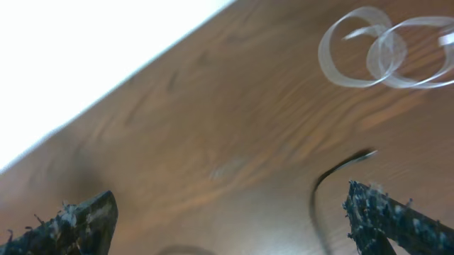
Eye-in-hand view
Sideways move to line up with the white coil, please. Report lengths in inches. Round it. Digits only. Use signs: + is right. -> 10
fingertips to the white coil, forward component along the tool axis only? Report lengths in inches. Round it. Digits only. -> 12
If I want the jaws centered on the white coil vertically in the wrist view, how far up or down do I go? Report lengths in inches. Round it. Digits only. Positive means down. -> -1
